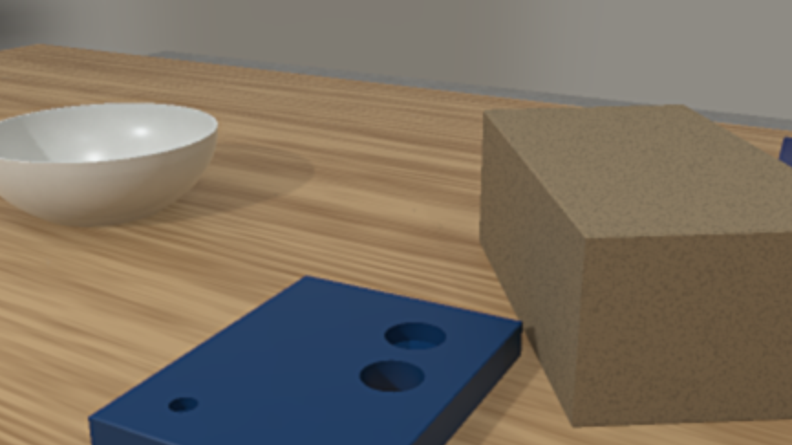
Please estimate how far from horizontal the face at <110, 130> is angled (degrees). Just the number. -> 67
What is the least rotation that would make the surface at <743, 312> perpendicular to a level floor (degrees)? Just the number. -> 0
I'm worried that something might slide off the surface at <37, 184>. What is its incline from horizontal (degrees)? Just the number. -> 75
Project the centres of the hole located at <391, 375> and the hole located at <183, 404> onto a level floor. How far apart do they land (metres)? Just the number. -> 0.063
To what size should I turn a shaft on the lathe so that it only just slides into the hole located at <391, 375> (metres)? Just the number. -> 0.020
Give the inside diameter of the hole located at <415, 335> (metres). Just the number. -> 0.021
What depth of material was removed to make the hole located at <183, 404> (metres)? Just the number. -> 0.004
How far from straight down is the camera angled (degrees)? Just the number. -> 70
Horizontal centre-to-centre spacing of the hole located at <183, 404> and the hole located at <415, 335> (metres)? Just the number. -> 0.082
